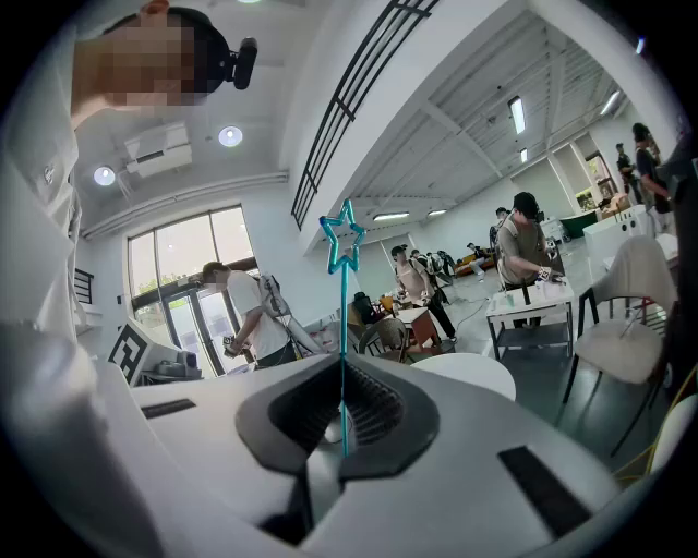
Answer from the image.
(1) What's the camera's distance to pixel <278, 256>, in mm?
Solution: 4076 mm
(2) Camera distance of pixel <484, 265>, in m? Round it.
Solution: 4.72 m
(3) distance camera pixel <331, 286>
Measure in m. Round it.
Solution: 4.44 m
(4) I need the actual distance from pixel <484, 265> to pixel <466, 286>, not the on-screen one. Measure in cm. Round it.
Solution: 139 cm
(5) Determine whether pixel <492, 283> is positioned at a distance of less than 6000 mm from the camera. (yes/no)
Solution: yes
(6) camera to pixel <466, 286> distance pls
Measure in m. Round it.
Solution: 4.35 m
